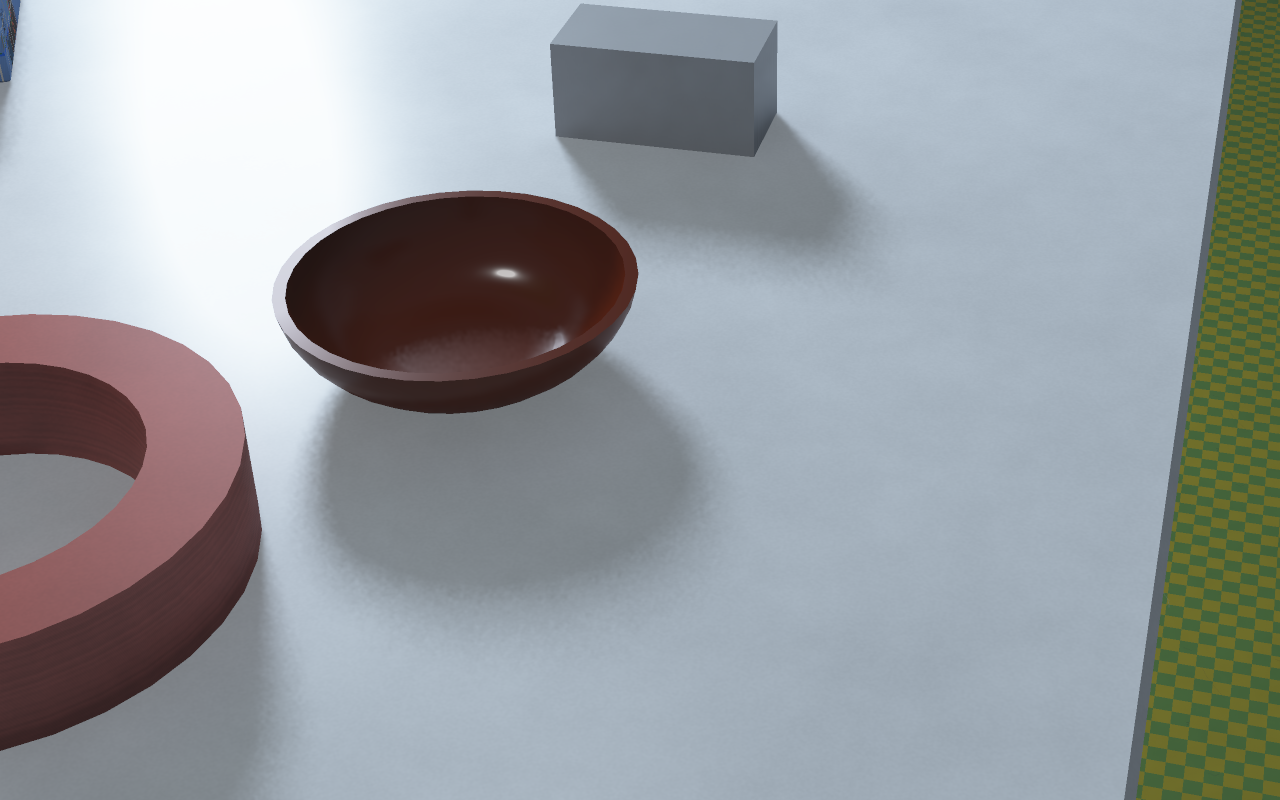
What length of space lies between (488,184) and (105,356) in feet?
0.457

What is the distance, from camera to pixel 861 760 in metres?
0.350

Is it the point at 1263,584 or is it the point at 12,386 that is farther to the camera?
the point at 1263,584

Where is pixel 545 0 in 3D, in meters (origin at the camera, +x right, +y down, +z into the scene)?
(-0.030, -0.127, 0.630)

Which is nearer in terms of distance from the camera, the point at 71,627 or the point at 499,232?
the point at 71,627

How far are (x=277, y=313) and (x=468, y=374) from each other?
5.2 cm

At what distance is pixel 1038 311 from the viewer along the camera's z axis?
1.541ft

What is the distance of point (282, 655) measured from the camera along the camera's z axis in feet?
1.241

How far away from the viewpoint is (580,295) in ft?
1.530

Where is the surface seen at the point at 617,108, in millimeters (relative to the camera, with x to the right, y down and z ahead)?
(-6, -80, 542)

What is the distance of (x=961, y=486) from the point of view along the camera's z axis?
16.33 inches

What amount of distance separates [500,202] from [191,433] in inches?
4.45

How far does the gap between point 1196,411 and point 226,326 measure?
1.635 meters

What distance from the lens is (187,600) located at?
0.374 metres

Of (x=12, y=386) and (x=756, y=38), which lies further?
(x=756, y=38)

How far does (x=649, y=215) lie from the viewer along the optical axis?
0.514m

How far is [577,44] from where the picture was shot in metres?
0.535

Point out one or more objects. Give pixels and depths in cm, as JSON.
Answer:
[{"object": "block", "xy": [665, 79], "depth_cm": 53.3}]
